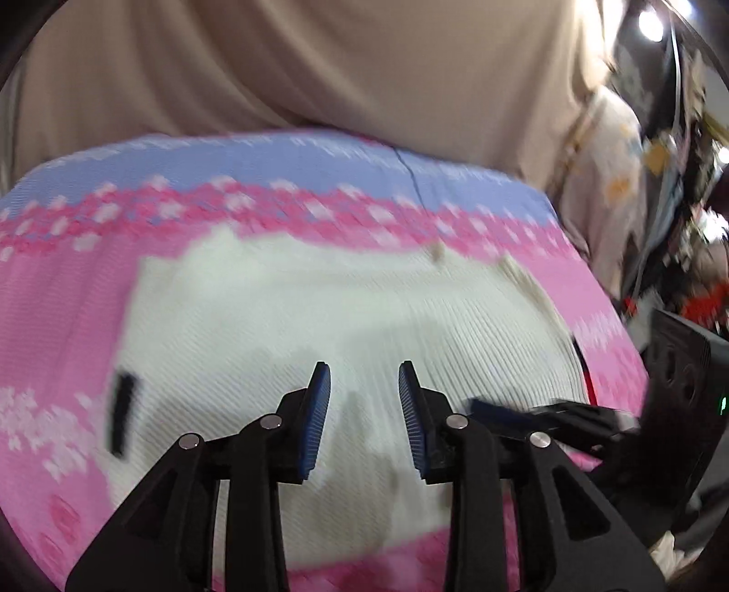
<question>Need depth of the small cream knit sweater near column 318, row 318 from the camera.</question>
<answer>21.0 cm</answer>
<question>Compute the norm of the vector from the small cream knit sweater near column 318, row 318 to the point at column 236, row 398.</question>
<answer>8.7 cm</answer>
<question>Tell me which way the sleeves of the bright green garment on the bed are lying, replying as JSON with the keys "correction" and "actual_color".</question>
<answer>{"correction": "The garment lying on the bed is not bright green.", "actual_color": "cream white"}</answer>
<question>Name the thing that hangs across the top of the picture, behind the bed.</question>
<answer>A beige curtain or cloth</answer>
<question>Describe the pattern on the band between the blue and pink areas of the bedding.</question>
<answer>It is a deeper pink band dotted with pale, whitish shapes.</answer>
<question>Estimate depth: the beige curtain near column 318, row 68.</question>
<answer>37.1 cm</answer>
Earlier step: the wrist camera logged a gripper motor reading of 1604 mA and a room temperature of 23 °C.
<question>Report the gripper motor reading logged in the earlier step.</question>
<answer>1604 mA</answer>
